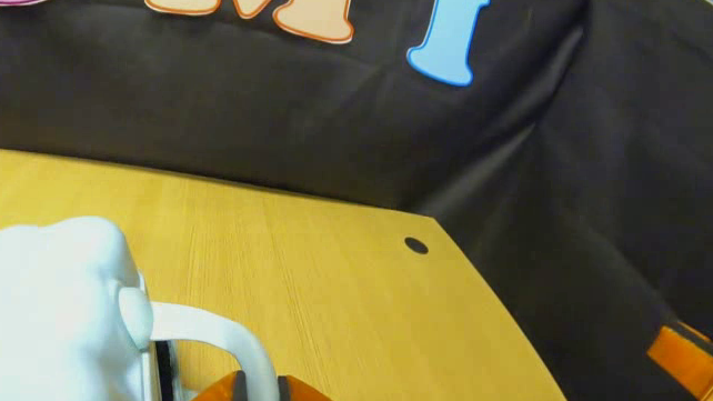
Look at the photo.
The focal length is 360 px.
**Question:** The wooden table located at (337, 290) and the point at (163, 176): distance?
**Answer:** approx. 38.4 cm

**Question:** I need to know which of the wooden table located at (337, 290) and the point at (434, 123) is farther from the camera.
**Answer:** the point at (434, 123)

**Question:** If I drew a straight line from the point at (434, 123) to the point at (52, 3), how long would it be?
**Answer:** approx. 73.9 cm

